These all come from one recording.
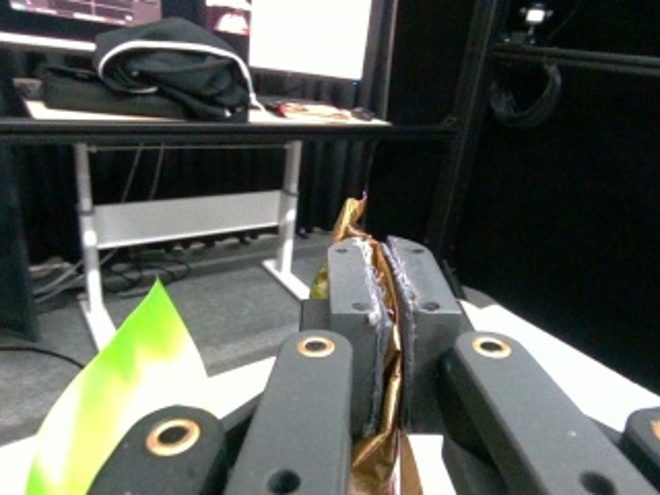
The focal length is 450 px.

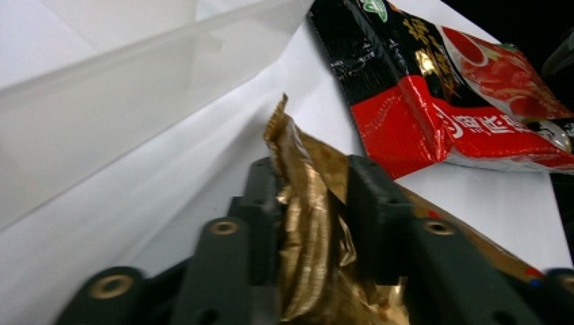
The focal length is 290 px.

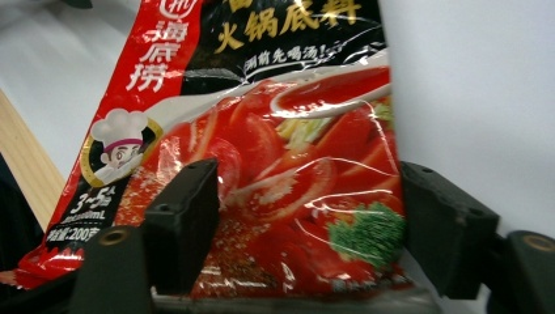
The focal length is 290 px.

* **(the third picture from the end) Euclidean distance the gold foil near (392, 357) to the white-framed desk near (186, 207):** 5.4ft
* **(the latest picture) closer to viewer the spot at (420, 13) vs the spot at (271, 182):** the spot at (271, 182)
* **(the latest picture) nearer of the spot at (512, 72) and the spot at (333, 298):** the spot at (333, 298)
